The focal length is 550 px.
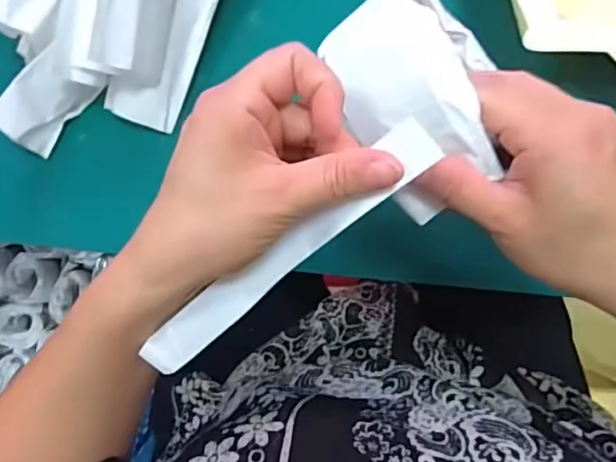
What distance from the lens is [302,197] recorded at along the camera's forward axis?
8.89 inches

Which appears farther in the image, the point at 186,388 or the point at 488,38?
the point at 186,388

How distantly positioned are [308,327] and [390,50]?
0.261 metres

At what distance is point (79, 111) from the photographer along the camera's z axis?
1.266 ft

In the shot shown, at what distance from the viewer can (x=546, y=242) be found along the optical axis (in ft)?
0.804

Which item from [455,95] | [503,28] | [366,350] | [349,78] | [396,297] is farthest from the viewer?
[396,297]

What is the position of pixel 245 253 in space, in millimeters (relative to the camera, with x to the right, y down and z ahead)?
(-27, 9, 231)

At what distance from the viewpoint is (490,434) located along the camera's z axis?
25.6 cm

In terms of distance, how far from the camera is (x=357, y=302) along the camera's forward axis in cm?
48.7

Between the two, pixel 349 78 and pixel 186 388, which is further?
pixel 186 388

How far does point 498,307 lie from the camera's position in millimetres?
511

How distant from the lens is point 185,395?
474mm

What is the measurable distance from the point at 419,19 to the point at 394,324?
261 mm

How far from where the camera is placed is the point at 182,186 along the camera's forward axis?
0.224m

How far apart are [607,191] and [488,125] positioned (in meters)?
0.052

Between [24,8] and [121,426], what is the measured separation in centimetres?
26.8

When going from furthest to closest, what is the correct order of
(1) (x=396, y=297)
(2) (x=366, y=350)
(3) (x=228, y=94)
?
(1) (x=396, y=297) → (2) (x=366, y=350) → (3) (x=228, y=94)

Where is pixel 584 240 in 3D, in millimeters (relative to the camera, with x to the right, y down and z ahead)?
(109, 4, 240)

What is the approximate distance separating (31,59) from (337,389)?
0.294 meters

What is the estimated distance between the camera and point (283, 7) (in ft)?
1.270

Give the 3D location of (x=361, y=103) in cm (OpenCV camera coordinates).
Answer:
(2.3, -6.0, 26.7)

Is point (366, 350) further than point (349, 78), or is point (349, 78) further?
point (366, 350)

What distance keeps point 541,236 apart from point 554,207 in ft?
0.045
